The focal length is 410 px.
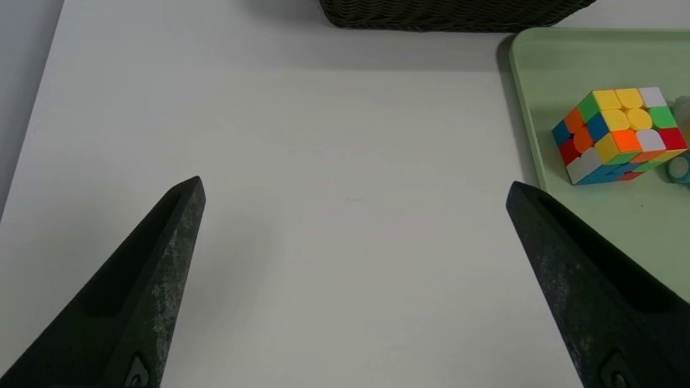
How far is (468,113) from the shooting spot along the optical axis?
0.37 meters

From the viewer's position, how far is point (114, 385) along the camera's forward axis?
0.06 meters

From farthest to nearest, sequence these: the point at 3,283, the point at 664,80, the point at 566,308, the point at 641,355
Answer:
the point at 664,80
the point at 3,283
the point at 566,308
the point at 641,355

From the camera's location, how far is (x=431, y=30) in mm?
405

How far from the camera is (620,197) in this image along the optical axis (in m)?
0.35

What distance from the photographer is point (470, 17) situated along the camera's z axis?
38.7 centimetres

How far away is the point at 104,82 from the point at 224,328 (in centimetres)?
24.1

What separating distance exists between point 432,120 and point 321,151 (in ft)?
0.34

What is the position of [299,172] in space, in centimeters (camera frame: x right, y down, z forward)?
(-3.7, -1.7, 33.2)

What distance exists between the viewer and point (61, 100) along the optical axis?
0.34 m

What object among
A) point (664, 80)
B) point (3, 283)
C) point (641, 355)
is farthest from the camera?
point (664, 80)

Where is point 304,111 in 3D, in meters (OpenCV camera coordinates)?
(-0.035, -0.071, 0.356)

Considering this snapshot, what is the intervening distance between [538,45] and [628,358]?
0.40m

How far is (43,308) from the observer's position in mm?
270

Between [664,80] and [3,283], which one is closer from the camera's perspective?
[3,283]

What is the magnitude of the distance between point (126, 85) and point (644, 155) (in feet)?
1.37

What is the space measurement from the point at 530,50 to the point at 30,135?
1.491ft

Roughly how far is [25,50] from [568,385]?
0.51 meters

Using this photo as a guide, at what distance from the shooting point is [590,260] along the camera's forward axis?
0.09 metres

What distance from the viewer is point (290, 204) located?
32.0cm

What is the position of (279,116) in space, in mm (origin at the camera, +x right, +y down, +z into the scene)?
(-57, -67, 352)

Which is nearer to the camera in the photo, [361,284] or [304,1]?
[361,284]
